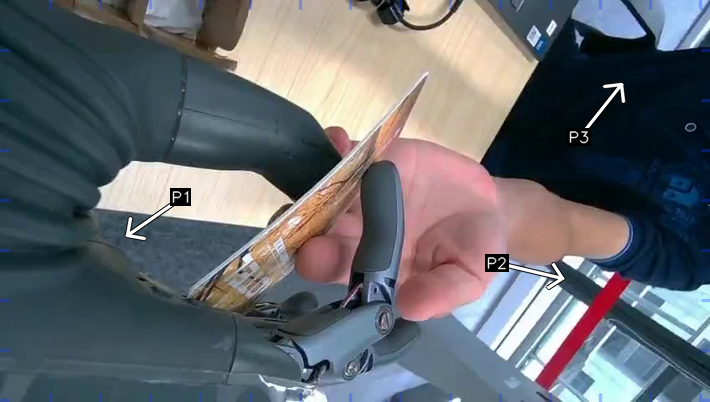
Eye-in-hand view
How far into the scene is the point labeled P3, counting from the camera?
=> 58.6 cm
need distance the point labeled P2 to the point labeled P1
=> 305.2 cm
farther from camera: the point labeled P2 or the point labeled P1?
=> the point labeled P2
